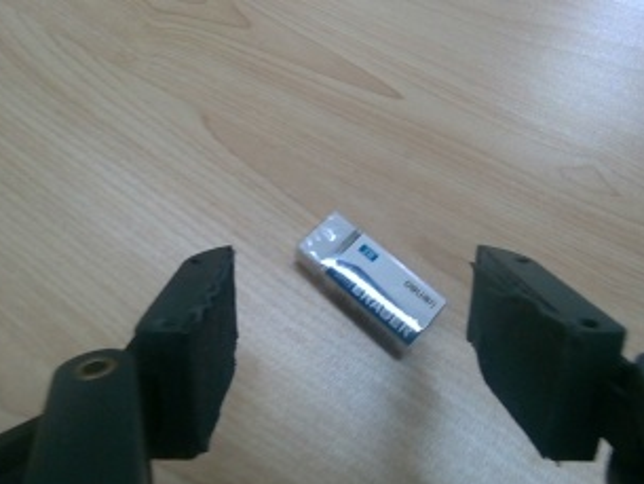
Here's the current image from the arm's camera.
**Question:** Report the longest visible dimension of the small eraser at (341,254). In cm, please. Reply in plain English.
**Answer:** Measured along its longest side, the small eraser at (341,254) is about 4.3 centimeters.

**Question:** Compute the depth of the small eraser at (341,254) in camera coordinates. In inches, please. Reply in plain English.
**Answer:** The small eraser at (341,254) has a depth from the camera of 5.3 inches.

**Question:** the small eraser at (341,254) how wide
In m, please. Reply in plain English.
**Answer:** For the small eraser at (341,254), the width is 0.019 meters.

